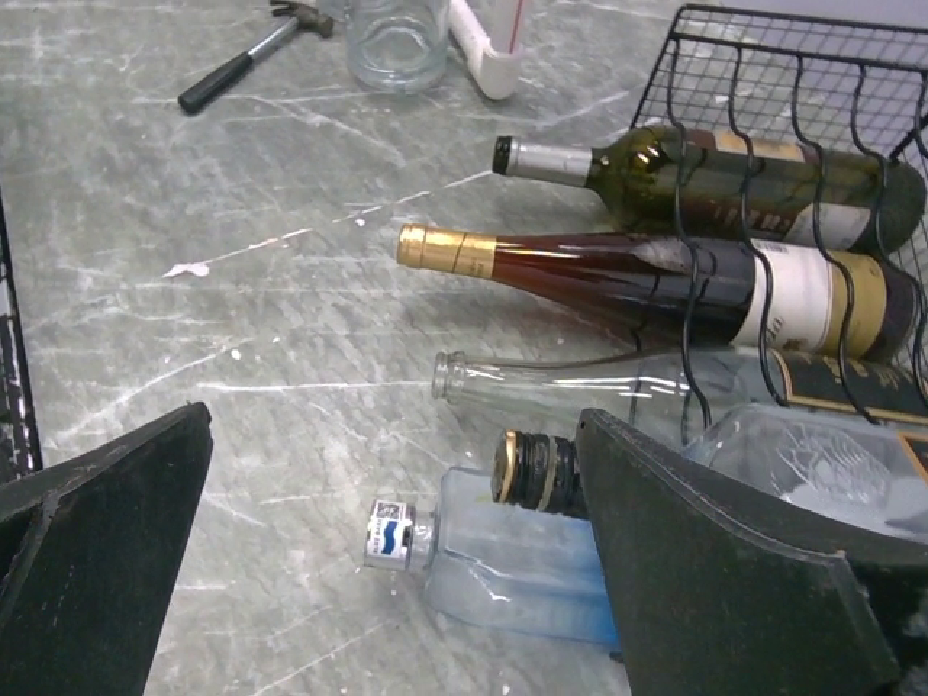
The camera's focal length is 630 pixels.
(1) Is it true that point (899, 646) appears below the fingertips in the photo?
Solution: Yes.
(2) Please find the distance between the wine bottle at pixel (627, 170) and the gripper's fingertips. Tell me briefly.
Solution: 14.2 inches, roughly.
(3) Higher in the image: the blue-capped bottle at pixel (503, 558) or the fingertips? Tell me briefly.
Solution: The fingertips are higher in the image.
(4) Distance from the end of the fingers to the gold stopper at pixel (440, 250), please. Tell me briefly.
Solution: I'd put it at 10.6 inches.
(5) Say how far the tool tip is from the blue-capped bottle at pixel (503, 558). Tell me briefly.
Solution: Distance is 6.8 inches.
